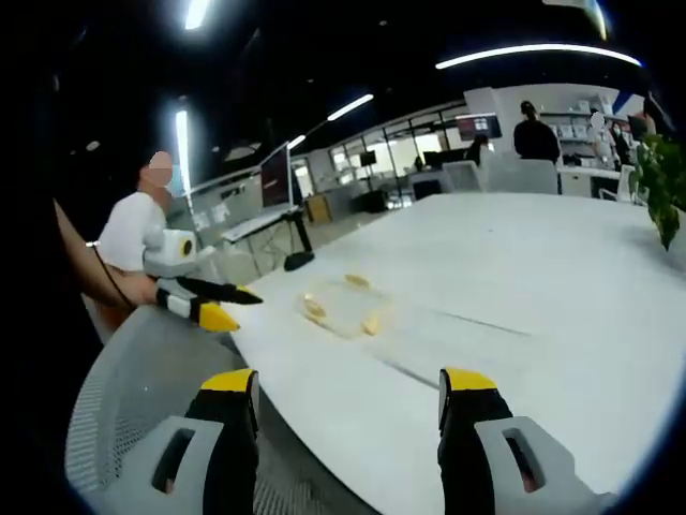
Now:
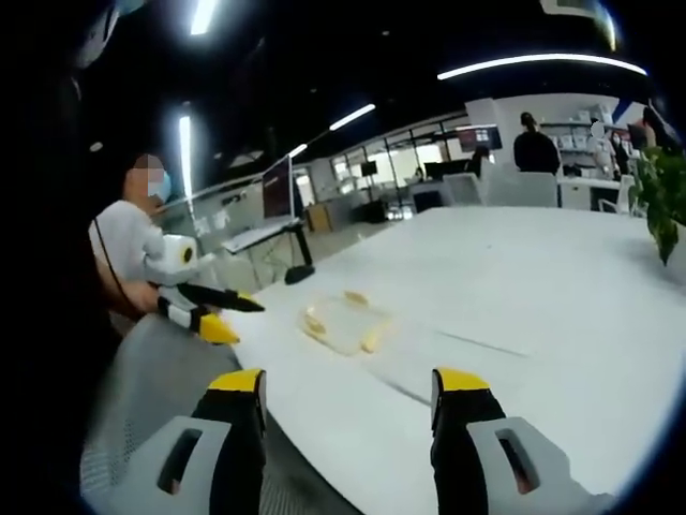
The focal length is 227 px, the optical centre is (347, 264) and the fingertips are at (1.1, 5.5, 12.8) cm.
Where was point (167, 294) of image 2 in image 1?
[166, 285]
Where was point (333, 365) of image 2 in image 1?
[334, 348]
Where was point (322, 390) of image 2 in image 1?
[323, 374]
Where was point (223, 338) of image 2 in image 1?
[222, 326]
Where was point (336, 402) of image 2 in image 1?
[337, 387]
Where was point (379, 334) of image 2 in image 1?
[381, 316]
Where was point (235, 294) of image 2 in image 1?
[233, 287]
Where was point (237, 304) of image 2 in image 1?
[235, 296]
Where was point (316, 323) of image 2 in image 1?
[317, 307]
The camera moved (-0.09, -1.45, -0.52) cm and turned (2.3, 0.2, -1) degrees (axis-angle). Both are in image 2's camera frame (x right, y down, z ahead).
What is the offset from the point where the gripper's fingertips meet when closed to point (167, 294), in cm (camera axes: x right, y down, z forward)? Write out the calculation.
In image 1: (166, 285)
Lens distortion: too large to triangulate
Depth ≈ 22.4 cm
Right of the camera ≈ -23.2 cm
Down from the camera ≈ 3.9 cm
From the fingertips = (right, down, depth) - fingertips = (-23.2, 3.9, 22.4) - (1.1, 5.5, 12.8) = (-24.3, -1.6, 9.6) cm
If I closed now, would that point be between the fingertips? no
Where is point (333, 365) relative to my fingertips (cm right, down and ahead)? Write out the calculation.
In image 1: (334, 348)
Lens distortion: small
Without the rotation = (334, 348) rotated by (-2.3, -0.2, 1) degrees = (331, 358)
Shift in y = 358 - 365 = -7 px, too small to triangulate
Depth ≈ 29.4 cm
Right of the camera ≈ -1.9 cm
Down from the camera ≈ 14.0 cm
From the fingertips = (right, down, depth) - fingertips = (-1.9, 14.0, 29.4) - (1.1, 5.5, 12.8) = (-3.0, 8.5, 16.6) cm
If I closed now, would that point be between the fingertips? no
